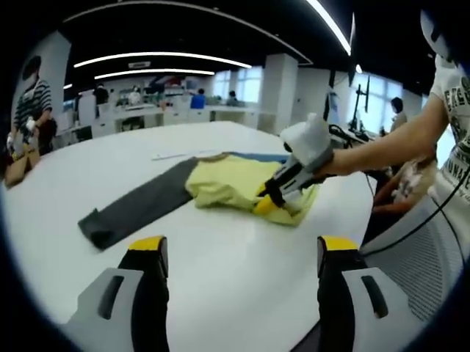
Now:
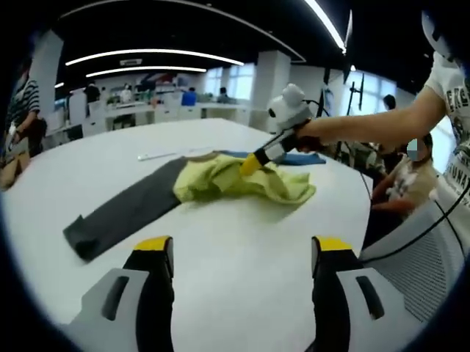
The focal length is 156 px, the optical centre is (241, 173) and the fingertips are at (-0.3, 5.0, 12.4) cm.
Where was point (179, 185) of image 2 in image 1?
[191, 182]
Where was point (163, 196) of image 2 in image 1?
[175, 193]
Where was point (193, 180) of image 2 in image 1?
[204, 178]
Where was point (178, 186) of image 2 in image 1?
[190, 183]
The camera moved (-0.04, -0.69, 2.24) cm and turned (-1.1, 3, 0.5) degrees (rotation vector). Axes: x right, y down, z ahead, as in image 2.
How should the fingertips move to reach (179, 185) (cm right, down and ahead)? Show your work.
Match in image 1: (191, 182)
Lens distortion: small
Corrected for the turn = (191, 182) rotated by (1.1, -3, -0.5) degrees = (182, 180)
Disparity in y = 180 − 185 = -5 px, too small to triangulate
Depth ≈ 33.2 cm
Right of the camera ≈ -14.0 cm
Down from the camera ≈ 2.7 cm
Offset = (right, down, depth) − fingertips = (-14.0, 2.7, 33.2) − (-0.3, 5.0, 12.4) = (-13.7, -2.3, 20.8) cm
Between the fingers? no
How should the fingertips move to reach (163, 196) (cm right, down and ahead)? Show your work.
Match in image 1: (175, 193)
Lens distortion: small
Corrected for the turn = (175, 193) rotated by (1.1, -3, -0.5) degrees = (165, 191)
Disparity in y = 191 − 196 = -5 px, too small to triangulate
Depth ≈ 29.1 cm
Right of the camera ≈ -16.1 cm
Down from the camera ≈ 4.7 cm
Offset = (right, down, depth) − fingertips = (-16.1, 4.7, 29.1) − (-0.3, 5.0, 12.4) = (-15.8, -0.3, 16.7) cm
Between the fingers? no
